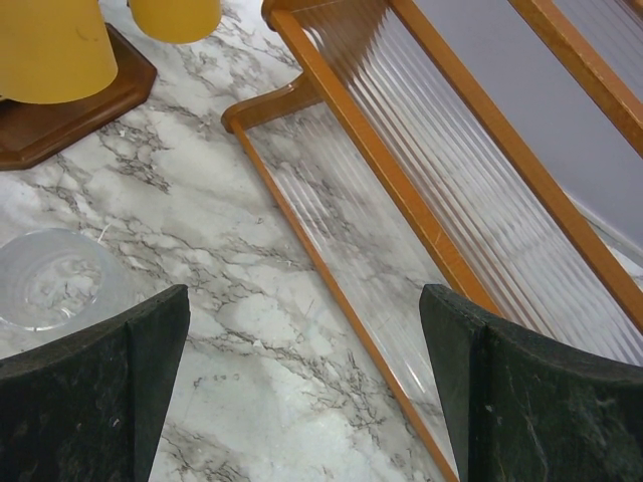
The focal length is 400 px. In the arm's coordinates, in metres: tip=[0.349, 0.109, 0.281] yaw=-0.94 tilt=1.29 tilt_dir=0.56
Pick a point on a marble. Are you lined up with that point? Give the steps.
Marble: pixel (282, 399)
Where the gripper would land if it went straight down: (255, 365)
Gap right in the image ≈ 0.027 m
Gap up in the image ≈ -0.031 m
Image right, in the arm's axes = (cos(yaw), sin(yaw)) = (cos(-0.94), sin(-0.94)) = (0.590, -0.808)
Image up, in the arm's axes = (-sin(yaw), cos(yaw)) = (0.808, 0.590)
Move = gap right × image right + gap up × image up = 0.027 × (0.590, -0.808) + (-0.031) × (0.808, 0.590) = (-0.009, -0.040) m
Target = tip + move = (0.349, 0.109) + (-0.009, -0.040) = (0.340, 0.069) m
Distance to move = √((-0.009)² + (-0.040)²) = 0.041 m
Lined up (within 0.02 m)? 0.041 ≥ 0.02, so no
